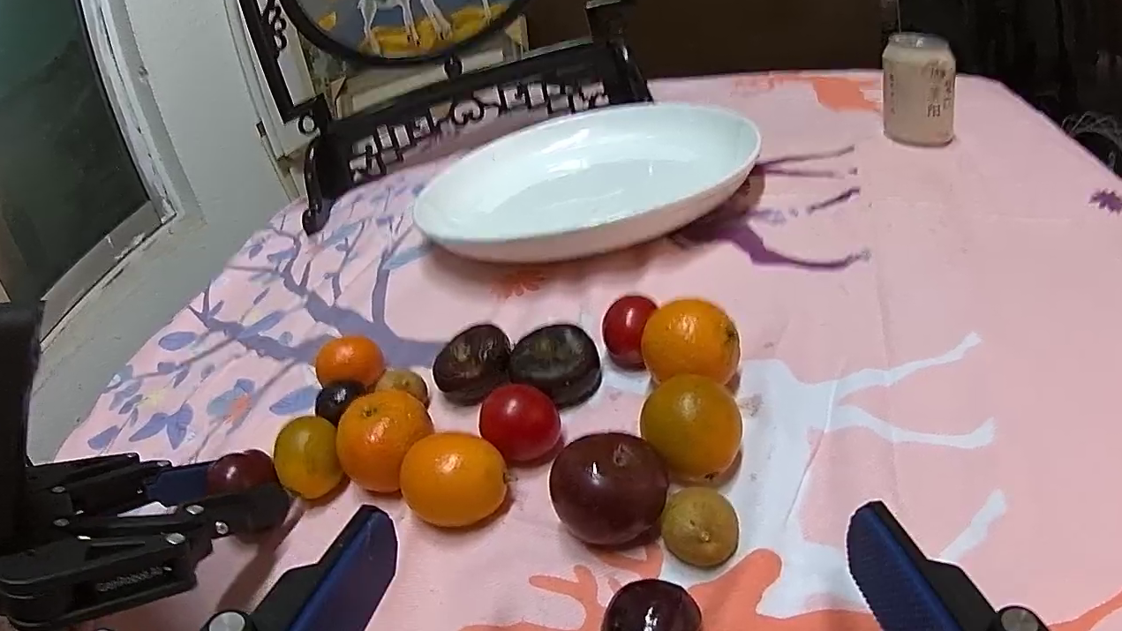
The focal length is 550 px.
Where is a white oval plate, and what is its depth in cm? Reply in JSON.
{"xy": [591, 183], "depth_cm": 41.1}
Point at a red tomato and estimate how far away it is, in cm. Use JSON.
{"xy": [625, 318], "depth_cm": 24.0}
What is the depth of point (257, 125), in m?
1.143
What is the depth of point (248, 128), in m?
1.119
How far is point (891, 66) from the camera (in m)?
0.362
